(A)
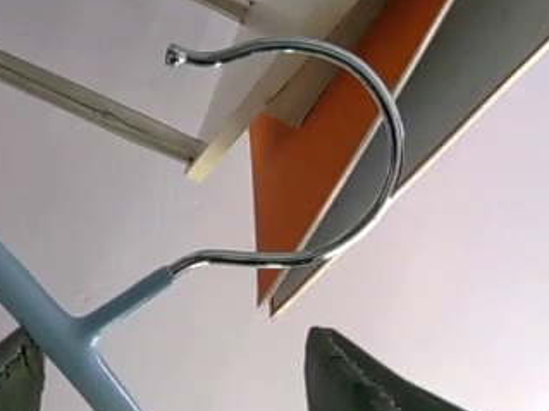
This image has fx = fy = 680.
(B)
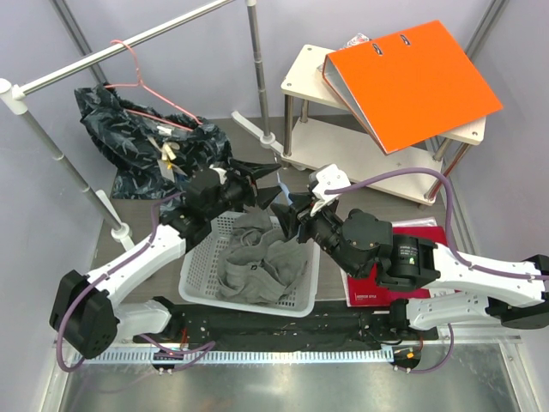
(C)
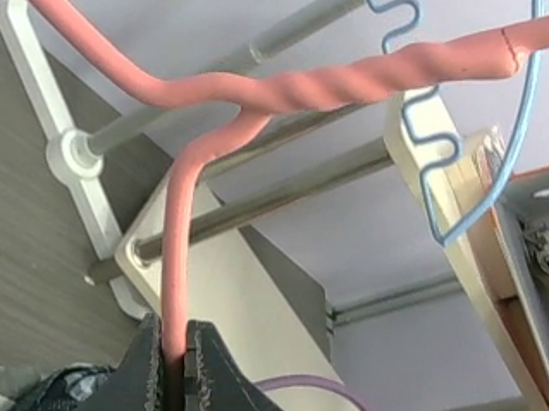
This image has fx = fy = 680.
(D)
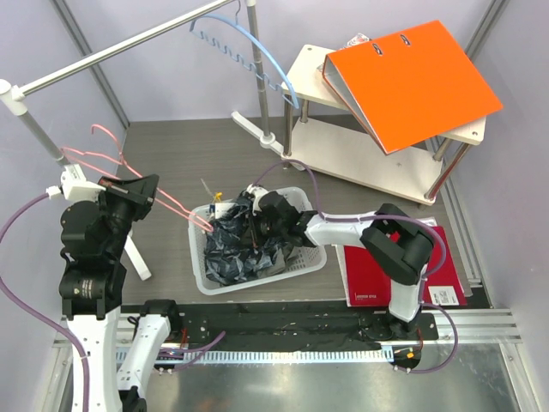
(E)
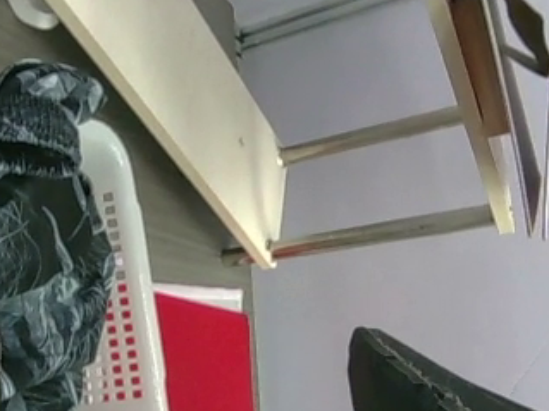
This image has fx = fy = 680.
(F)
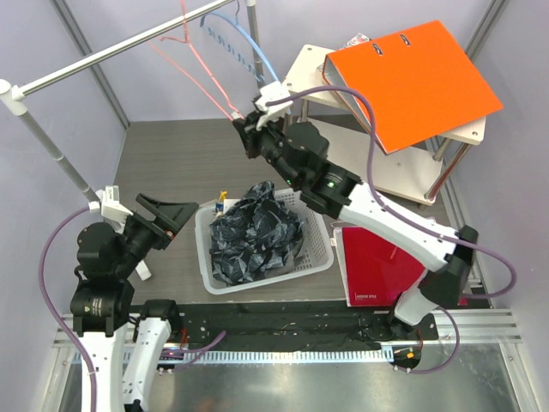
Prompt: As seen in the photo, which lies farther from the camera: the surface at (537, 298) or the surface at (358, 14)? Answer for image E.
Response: the surface at (358, 14)

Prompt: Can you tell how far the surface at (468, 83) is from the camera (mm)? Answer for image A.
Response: 363mm

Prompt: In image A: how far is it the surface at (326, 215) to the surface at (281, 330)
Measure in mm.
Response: 430mm

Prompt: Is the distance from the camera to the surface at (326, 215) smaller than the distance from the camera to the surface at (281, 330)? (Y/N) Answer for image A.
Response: Y

